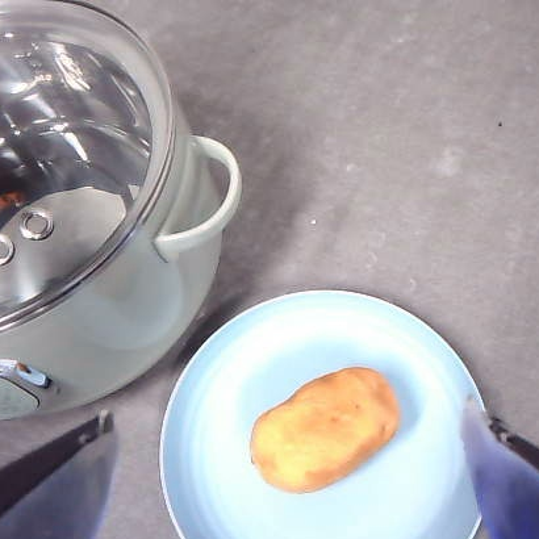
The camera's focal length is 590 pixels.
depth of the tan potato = 0.331 m
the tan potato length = 0.090 m
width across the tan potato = 0.054 m
